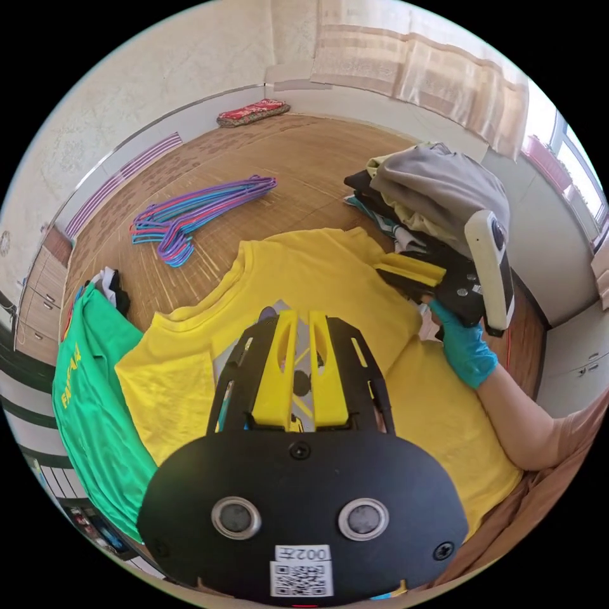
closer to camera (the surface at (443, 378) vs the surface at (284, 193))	The surface at (443, 378).
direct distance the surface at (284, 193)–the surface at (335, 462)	65 cm.
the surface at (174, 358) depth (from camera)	30 cm.
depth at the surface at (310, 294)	35 cm.
